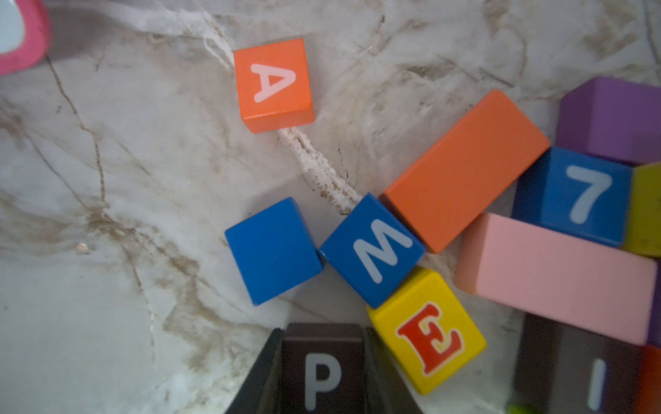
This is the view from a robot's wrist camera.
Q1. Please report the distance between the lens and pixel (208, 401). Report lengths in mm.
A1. 98

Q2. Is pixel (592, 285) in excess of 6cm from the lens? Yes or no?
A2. Yes.

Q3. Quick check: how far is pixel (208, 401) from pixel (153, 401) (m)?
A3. 0.024

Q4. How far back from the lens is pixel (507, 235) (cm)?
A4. 8.9

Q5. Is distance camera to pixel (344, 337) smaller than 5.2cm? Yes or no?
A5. No.

